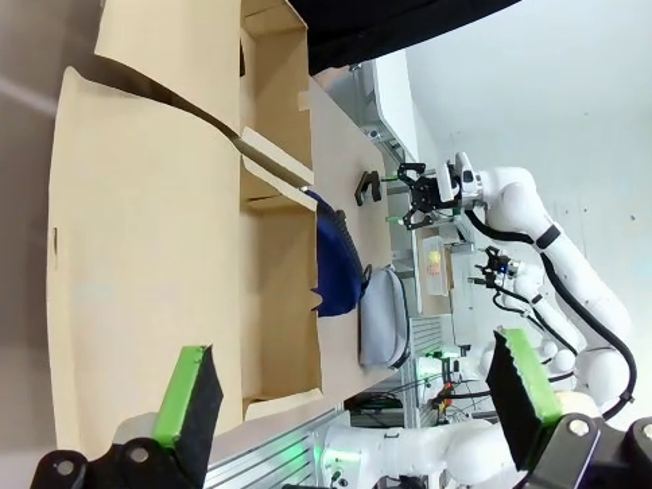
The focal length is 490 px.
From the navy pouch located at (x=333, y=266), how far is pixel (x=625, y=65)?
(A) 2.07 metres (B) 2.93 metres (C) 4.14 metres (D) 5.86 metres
(B) 2.93 metres

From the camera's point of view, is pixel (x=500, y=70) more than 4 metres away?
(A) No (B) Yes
(A) No

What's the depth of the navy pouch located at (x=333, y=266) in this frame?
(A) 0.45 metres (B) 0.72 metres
(B) 0.72 metres

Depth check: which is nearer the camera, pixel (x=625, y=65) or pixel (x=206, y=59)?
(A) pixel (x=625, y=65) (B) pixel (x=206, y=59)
(B) pixel (x=206, y=59)

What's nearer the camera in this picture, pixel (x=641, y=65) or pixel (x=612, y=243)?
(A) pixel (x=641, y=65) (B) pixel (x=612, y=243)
(A) pixel (x=641, y=65)

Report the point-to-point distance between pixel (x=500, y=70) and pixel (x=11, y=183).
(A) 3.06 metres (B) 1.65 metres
(A) 3.06 metres

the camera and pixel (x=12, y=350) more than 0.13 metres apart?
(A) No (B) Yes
(B) Yes

